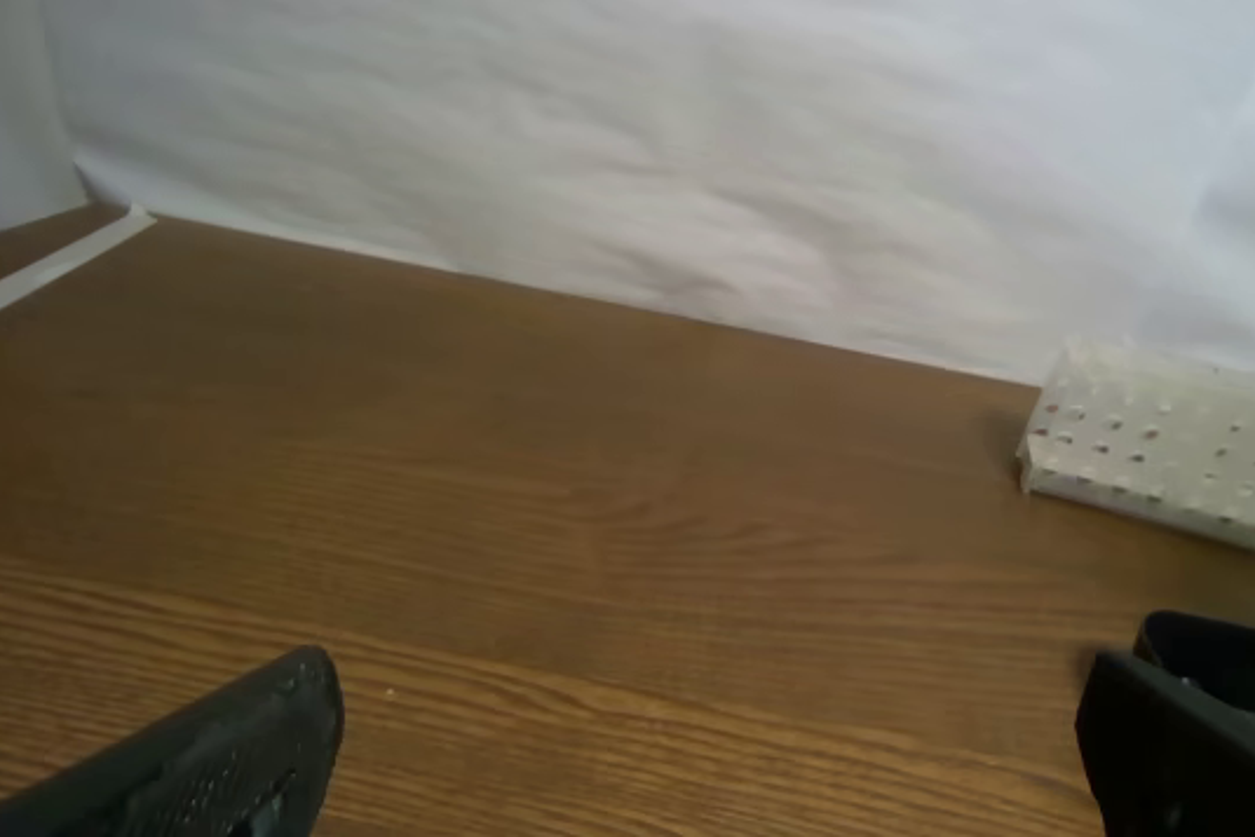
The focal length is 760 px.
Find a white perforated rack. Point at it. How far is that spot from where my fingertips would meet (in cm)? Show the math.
Where the fingertips would meet: at (705, 698), depth ≈ 9.6 cm
White perforated rack: at (1218, 451), depth ≈ 44.9 cm
Ahead = object depth − fingertip depth = 44.9 − 9.6 = 35.3 cm
Right of the fingertips ≈ 30.6 cm
Down from the fingertips ≈ -1.5 cm
Distance = √(ahead² + right² + down²) = √(35.3² + 30.6² + (-1.5)²) = 46.7 cm
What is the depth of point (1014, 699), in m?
0.337
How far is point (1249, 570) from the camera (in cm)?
45.5
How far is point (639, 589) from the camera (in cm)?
36.0
